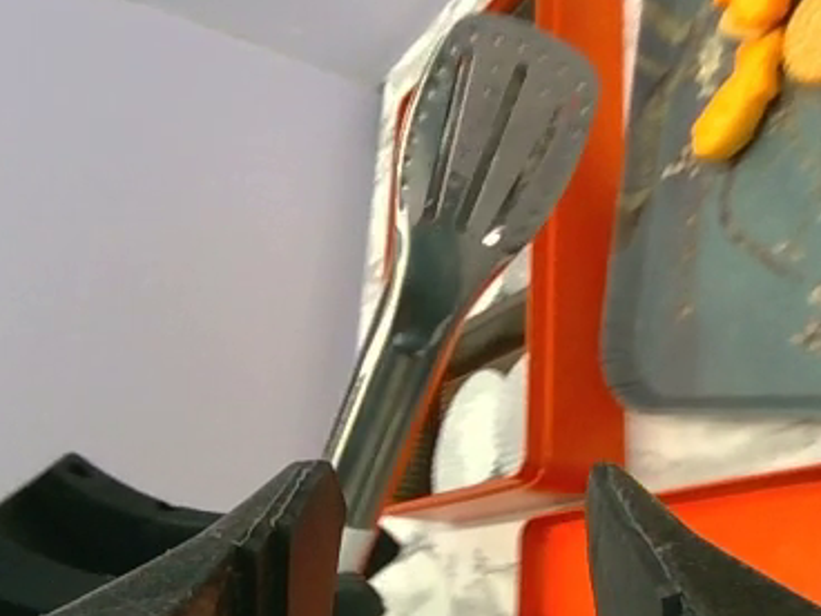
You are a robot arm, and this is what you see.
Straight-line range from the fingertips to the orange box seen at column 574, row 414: 29.7 centimeters.
